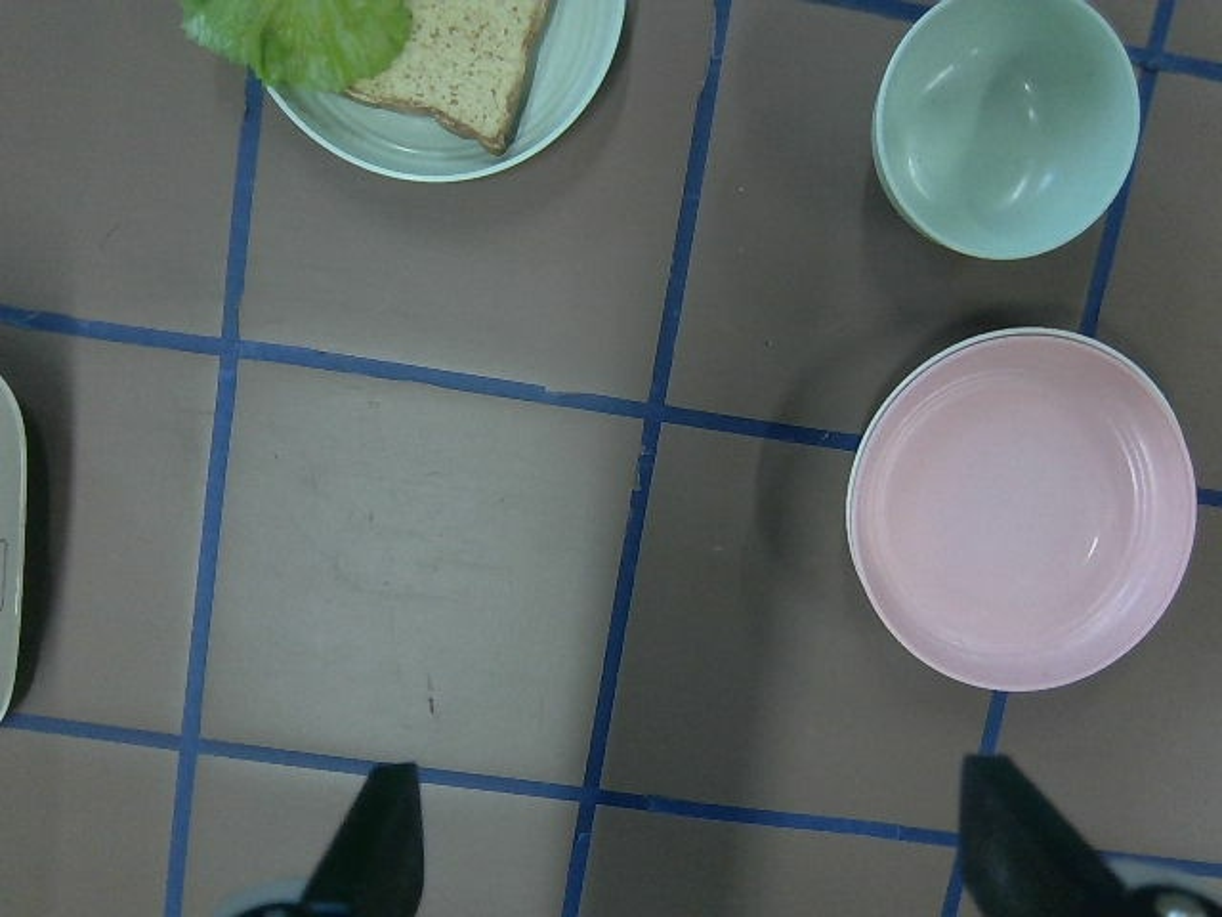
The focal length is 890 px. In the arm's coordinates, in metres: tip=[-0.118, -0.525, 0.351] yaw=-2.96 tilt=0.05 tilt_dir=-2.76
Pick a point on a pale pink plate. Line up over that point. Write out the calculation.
Pale pink plate: pixel (1026, 507)
Spot straight below the gripper: (610, 497)
Error right in the image ≈ 0.247 m
Error up in the image ≈ -0.012 m
Image right, in the arm's axes = (cos(yaw), sin(yaw)) = (cos(-2.96), sin(-2.96)) = (-0.984, -0.181)
Image up, in the arm's axes = (-sin(yaw), cos(yaw)) = (0.181, -0.984)
Move = error right * image right + error up * image up = 0.247 * (-0.984, -0.181) + (-0.012) * (0.181, -0.984) = (-0.245, -0.033) m
Goal = tip + move = (-0.118, -0.525) + (-0.245, -0.033) = (-0.363, -0.558) m
Distance to move = sqrt((-0.245)^2 + (-0.033)^2) = 0.247 m
Lined up to begin with (within 0.02 m)? 0.247 >= 0.02, so no
